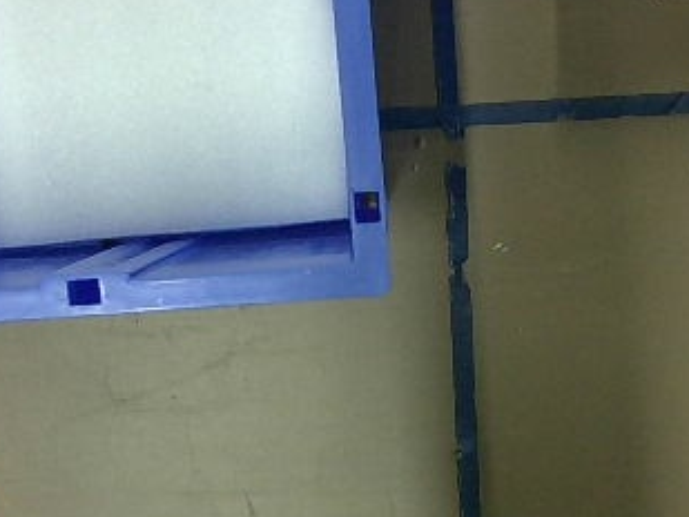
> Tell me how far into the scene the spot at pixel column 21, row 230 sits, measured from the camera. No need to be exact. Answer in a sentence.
Its depth is about 0.45 metres.
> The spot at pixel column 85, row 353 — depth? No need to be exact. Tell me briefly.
Around 0.49 metres.
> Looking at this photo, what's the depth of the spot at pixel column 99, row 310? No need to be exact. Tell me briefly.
0.34 metres or so.
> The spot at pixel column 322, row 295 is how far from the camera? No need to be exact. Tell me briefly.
Around 0.34 metres.
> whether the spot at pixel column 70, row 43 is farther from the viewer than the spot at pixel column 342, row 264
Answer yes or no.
Yes.
